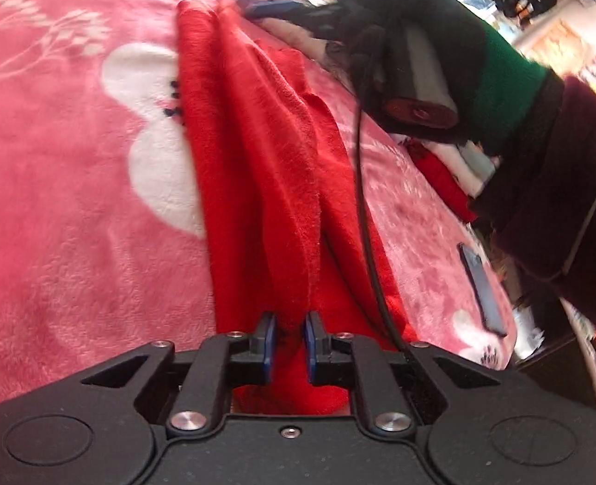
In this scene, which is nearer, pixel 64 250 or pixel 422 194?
pixel 64 250

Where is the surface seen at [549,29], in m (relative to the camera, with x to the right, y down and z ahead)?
(1.543, -1.290, 1.365)

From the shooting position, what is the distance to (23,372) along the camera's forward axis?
7.9 cm

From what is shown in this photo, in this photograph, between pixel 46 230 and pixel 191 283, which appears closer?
pixel 46 230

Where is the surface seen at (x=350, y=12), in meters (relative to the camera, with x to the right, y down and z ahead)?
(0.036, -0.154, 0.193)

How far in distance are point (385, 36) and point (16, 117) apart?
21.1 centimetres

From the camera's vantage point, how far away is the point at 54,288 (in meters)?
0.103

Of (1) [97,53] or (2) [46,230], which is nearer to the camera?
(2) [46,230]

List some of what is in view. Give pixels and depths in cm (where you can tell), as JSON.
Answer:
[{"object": "red fleece garment", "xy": [262, 164], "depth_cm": 17.5}, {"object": "cable", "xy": [362, 202]}, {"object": "pink floral blanket", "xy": [36, 201], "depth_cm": 11.2}, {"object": "dark phone", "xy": [482, 289], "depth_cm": 49.1}]

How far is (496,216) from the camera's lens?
0.576 feet

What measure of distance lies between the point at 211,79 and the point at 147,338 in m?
0.190

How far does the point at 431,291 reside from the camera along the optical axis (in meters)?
0.352

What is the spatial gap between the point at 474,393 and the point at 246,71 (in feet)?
0.740

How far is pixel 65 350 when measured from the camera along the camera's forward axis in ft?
0.312

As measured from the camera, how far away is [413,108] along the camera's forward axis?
0.584 ft

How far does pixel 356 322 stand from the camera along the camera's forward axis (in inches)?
8.96

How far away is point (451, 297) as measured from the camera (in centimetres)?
39.0

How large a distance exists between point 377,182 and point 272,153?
24.9 centimetres
